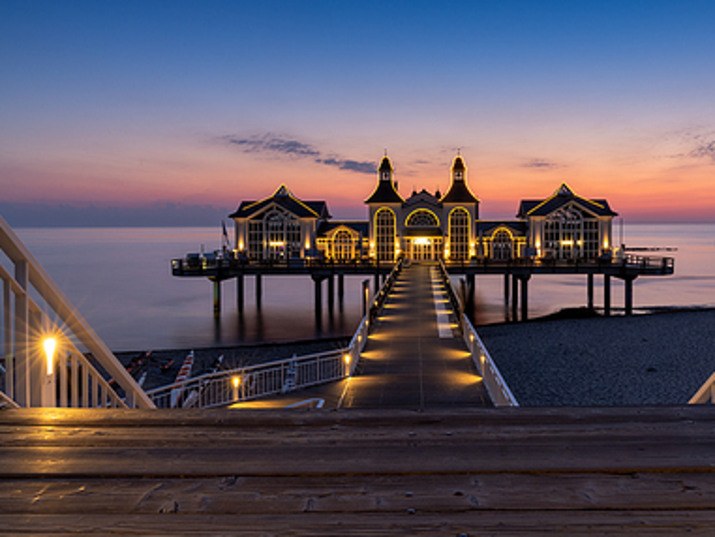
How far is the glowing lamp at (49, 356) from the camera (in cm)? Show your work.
Endpoints: (49, 336), (49, 375)
True span: about 27.9 cm
Span in the image = 375 - 336 = 39 px
Focal length: about 480 px
Distance = focal length * true span / span in the image = 480 * 27.9 / 39 = 343.4 cm
